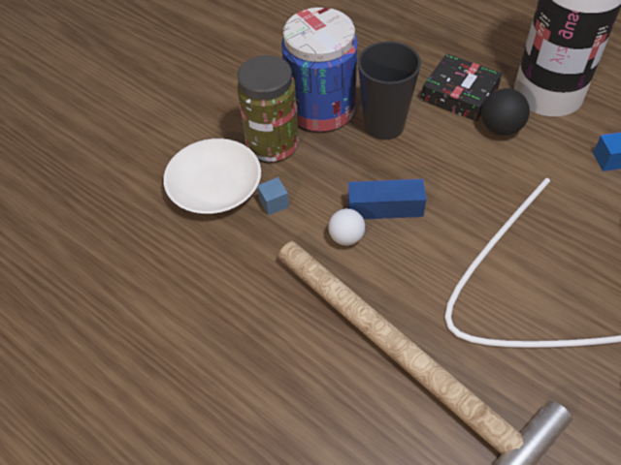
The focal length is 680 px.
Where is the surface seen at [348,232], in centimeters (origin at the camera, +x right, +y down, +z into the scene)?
(4.1, -0.1, 72.1)

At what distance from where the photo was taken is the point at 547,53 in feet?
2.58

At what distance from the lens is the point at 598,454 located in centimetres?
61.0

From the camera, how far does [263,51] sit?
943mm

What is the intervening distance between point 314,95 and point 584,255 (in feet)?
1.15

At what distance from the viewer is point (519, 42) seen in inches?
36.85

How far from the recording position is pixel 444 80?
85.8 centimetres

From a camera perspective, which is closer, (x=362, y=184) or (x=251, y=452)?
(x=251, y=452)

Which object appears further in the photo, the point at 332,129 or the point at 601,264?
the point at 332,129

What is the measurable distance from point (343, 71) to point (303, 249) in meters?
0.21

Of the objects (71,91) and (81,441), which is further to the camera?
(71,91)

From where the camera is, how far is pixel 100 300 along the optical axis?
72.1 centimetres

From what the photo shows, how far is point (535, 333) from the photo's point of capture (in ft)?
2.23

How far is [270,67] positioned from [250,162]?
11.7 cm

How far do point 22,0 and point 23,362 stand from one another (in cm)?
61.4

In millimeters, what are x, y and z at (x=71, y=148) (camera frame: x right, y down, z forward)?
(-299, -105, 849)

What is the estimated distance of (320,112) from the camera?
81.8cm

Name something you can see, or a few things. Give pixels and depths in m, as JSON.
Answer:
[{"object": "hammer", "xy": [432, 372], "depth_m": 0.634}, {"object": "cup", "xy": [387, 96], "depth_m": 0.768}, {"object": "box", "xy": [460, 86], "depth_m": 0.851}]
